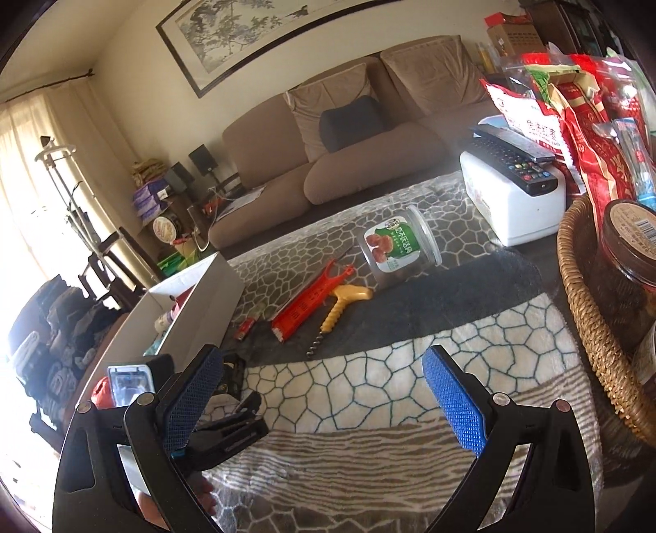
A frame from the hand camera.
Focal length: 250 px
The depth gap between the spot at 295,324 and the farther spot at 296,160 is 109.0 centimeters.
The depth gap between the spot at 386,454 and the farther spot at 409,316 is 10.8 centimeters.
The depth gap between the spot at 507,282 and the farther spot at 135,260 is 131.7 centimeters.
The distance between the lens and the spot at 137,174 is 159.3 centimeters.
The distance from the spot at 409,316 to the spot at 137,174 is 229.4 centimeters.
